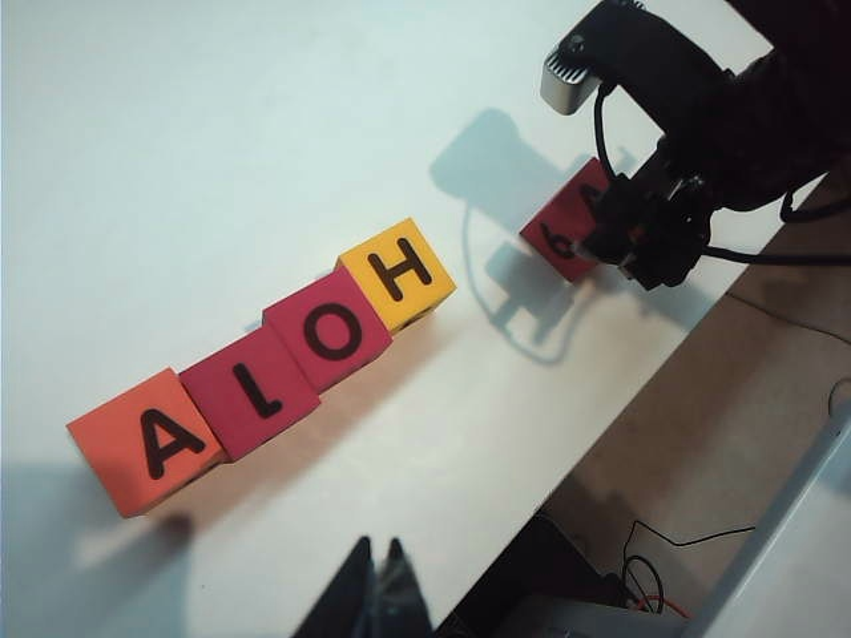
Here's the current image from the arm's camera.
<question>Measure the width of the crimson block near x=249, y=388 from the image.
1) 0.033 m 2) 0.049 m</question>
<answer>2</answer>
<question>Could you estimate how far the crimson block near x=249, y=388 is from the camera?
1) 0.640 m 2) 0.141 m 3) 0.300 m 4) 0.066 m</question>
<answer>3</answer>
